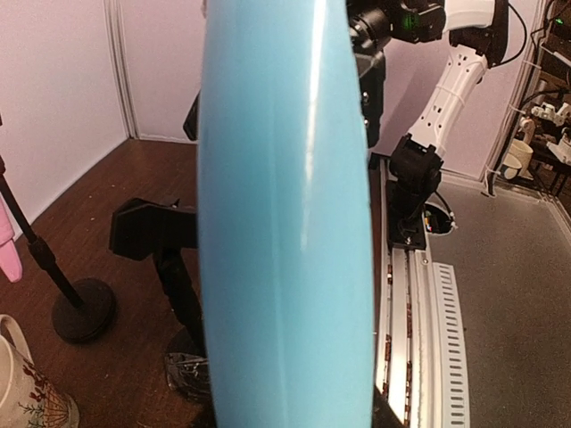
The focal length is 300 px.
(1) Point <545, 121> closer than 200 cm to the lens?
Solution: Yes.
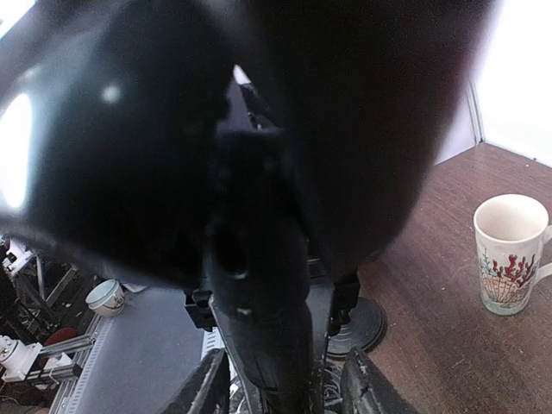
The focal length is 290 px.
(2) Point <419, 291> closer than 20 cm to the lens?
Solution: No.
